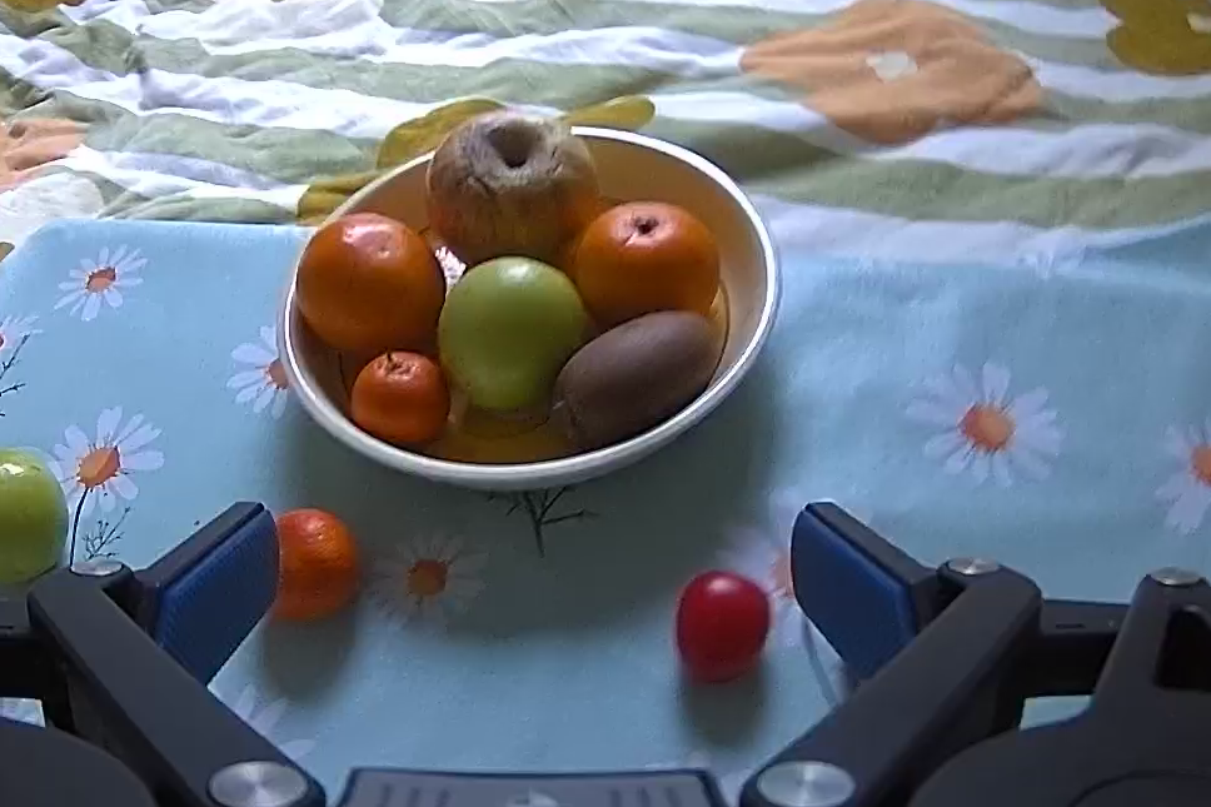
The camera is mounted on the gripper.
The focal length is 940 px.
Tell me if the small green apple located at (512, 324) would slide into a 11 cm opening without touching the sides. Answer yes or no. Yes.
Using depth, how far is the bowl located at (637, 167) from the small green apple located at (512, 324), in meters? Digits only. 0.129
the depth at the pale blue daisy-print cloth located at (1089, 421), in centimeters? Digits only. 31.3
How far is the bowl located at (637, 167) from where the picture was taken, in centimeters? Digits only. 42.0
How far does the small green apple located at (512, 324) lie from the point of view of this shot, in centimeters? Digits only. 32.5
